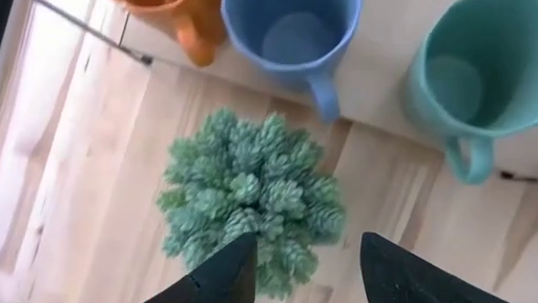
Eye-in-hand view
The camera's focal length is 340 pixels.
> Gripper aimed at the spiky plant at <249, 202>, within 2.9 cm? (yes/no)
No
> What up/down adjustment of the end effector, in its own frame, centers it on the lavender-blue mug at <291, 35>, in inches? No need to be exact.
Up: 3 in
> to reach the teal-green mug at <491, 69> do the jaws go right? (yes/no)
Yes
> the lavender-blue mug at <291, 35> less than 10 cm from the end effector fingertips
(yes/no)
No
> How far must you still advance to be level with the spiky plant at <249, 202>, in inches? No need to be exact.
5 in
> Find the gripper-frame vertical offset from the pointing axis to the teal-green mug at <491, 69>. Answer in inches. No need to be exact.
Up: 2 in
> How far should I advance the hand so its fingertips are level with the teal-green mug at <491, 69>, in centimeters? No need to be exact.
19 cm
